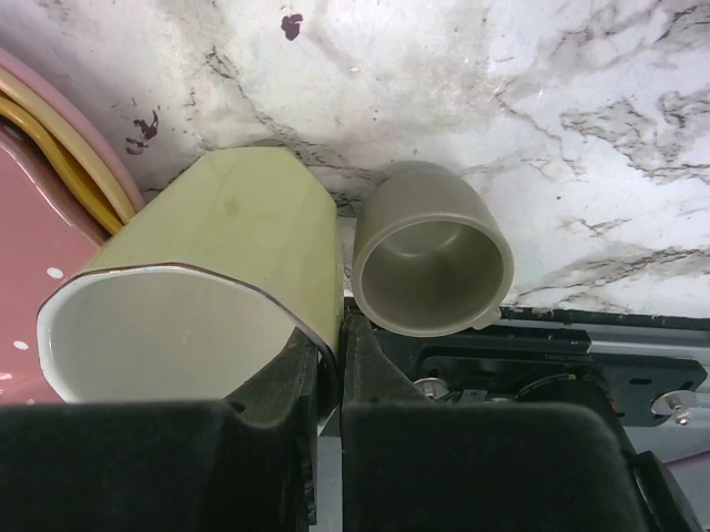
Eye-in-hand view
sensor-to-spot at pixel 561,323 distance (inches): 10.9
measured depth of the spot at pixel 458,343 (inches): 11.1
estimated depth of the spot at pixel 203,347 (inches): 6.1
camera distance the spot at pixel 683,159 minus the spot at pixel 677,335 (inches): -3.1
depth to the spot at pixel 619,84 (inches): 7.2
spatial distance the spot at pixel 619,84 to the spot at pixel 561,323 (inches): 5.8
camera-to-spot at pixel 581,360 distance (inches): 11.4
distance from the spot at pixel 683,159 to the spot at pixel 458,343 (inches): 6.1
